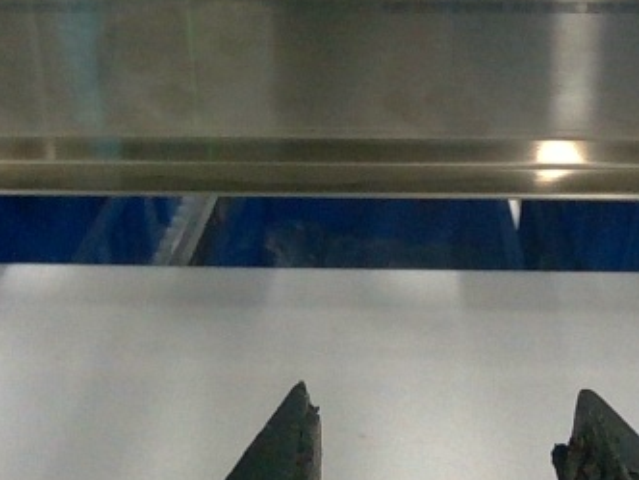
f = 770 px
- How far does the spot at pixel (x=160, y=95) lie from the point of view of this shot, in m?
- Approx. 0.356 m.
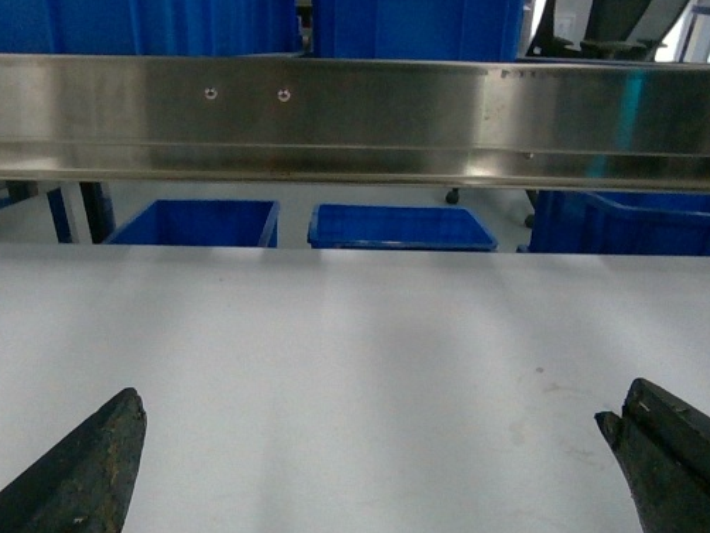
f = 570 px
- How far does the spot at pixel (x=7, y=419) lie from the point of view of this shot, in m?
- Approx. 0.348 m.
